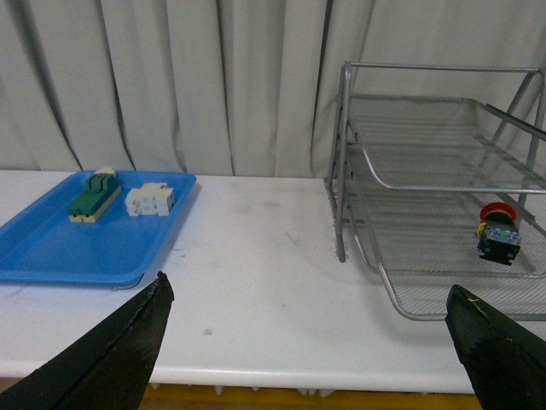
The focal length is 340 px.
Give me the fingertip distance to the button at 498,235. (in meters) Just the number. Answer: 0.362
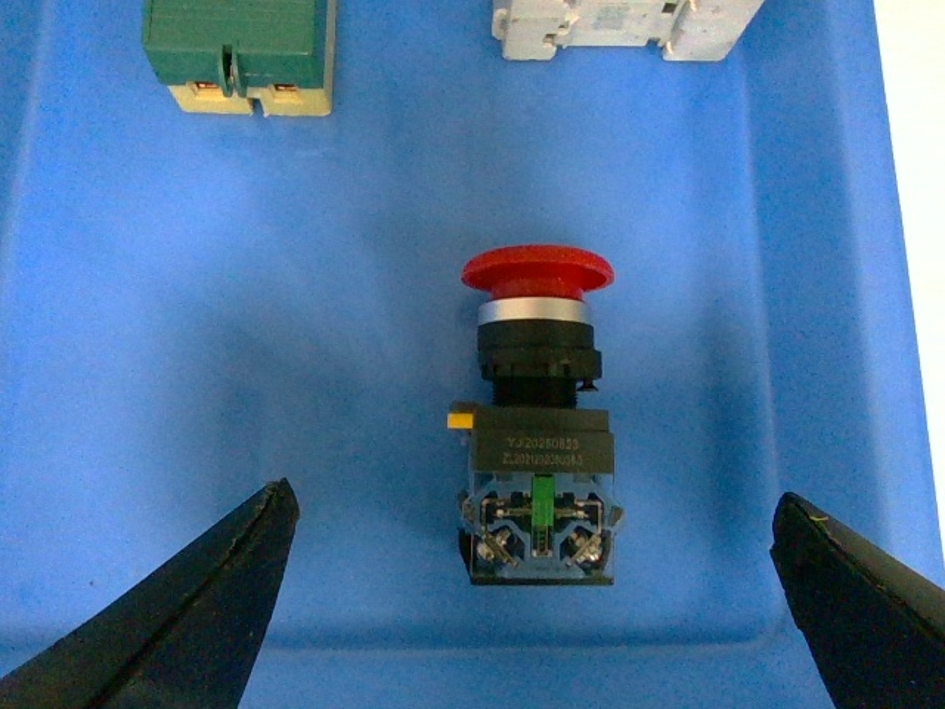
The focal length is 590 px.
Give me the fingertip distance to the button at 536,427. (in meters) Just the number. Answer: 0.029
